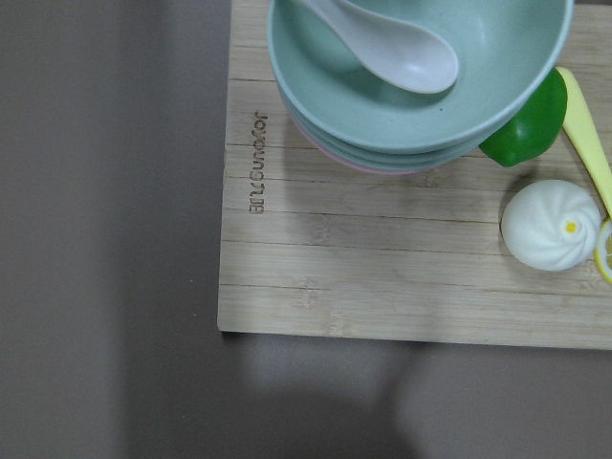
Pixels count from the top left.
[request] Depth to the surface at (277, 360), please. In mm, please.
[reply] About 324 millimeters from the camera.
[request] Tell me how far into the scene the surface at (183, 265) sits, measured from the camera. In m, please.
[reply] It's 0.323 meters away.
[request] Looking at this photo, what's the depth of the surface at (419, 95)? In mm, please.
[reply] The camera is 252 millimeters from the surface at (419, 95).
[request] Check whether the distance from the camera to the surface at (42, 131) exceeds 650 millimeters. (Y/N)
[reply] N.
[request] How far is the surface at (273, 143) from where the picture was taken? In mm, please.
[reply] 310 millimeters from the camera.
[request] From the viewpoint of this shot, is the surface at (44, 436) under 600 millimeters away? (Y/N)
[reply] Y.
